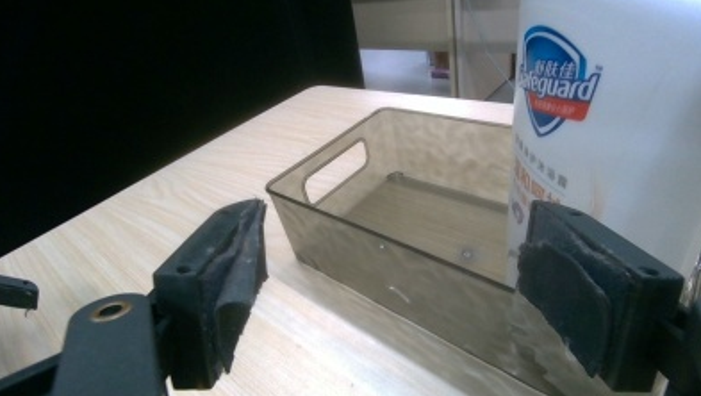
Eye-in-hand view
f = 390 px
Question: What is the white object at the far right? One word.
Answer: Bottle

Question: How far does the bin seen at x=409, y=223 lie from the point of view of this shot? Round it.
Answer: 14 inches.

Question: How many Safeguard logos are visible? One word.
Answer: One

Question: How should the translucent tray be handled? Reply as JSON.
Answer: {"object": "translucent tray", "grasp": "pinch the rim or use the handle cutout", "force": "gentle", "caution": "keep it level when lifting"}

